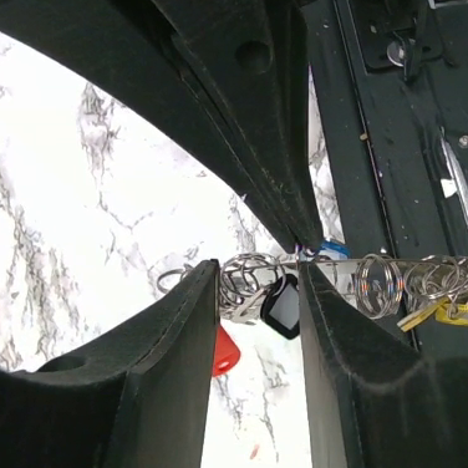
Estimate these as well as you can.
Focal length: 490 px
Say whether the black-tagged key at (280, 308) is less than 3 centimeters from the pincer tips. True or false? false
